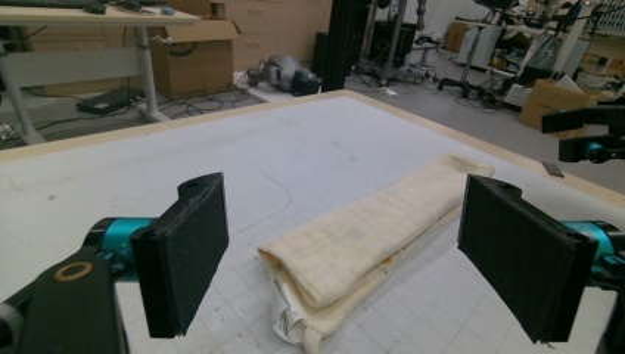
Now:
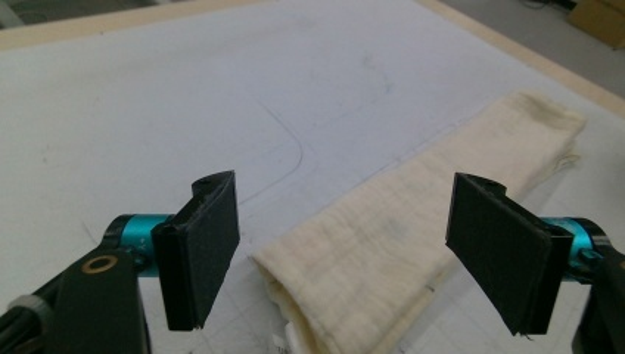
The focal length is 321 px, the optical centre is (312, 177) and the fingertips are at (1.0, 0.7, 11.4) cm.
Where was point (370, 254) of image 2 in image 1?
[338, 248]
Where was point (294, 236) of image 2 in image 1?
[285, 235]
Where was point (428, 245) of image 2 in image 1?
[378, 240]
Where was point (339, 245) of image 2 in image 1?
[317, 242]
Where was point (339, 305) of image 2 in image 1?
[317, 272]
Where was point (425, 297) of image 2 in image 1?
[380, 275]
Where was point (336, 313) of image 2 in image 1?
[315, 274]
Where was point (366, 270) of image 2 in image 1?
[335, 257]
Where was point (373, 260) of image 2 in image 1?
[340, 252]
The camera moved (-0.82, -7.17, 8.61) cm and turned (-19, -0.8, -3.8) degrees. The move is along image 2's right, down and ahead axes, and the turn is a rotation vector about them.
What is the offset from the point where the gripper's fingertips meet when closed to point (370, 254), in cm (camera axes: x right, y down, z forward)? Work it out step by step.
Match in image 1: (338, 248)
Lens distortion: small
Without the rotation = (338, 248) rotated by (19, 0.8, 3.8) degrees = (341, 142)
Shift in y = 142 − 254 = -112 px
Pixels from centre = 142 − 177 = -35 px
Depth = (focal length × move down − pixels from centre × move ahead) ÷ shift = (321 × (-7.17) − (-35) × 8.61) ÷ (-112) = (-2301.57 − (-301.35)) ÷ (-112) = -2000.22 ÷ (-112) = 17.9 cm
Right of the camera = (x − centre x) × depth ÷ focal length = (370 − 312) × 17.9 ÷ 321 = 3.2 cm
Down from the camera = (y − centre y) × depth ÷ focal length = (254 − 177) × 17.9 ÷ 321 = 4.3 cm
From the fingertips = (right, down, depth) − fingertips = (3.2, 4.3, 17.9) − (1.0, 0.7, 11.4) = (2.2, 3.6, 6.5) cm
If I closed now, would that point be between the fingertips? no
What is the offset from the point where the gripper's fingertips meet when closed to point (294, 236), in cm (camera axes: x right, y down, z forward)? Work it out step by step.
Match in image 1: (285, 235)
Lens distortion: small
Without the rotation = (285, 235) rotated by (19, 0.8, 3.8) degrees = (289, 126)
Shift in y = 126 − 236 = -110 px
Pixels from centre = 126 − 177 = -51 px
Depth = (focal length × move down − pixels from centre × move ahead) ÷ shift = (321 × (-7.17) − (-51) × 8.61) ÷ (-110) = (-2301.57 − (-439.11)) ÷ (-110) = -1862.46 ÷ (-110) = 16.9 cm
Right of the camera = (x − centre x) × depth ÷ focal length = (294 − 312) × 16.9 ÷ 321 = -0.9 cm
Down from the camera = (y − centre y) × depth ÷ focal length = (236 − 177) × 16.9 ÷ 321 = 3.1 cm
From the fingertips = (right, down, depth) − fingertips = (-0.9, 3.1, 16.9) − (1.0, 0.7, 11.4) = (-1.9, 2.4, 5.5) cm
If I closed now, would that point be between the fingertips? no
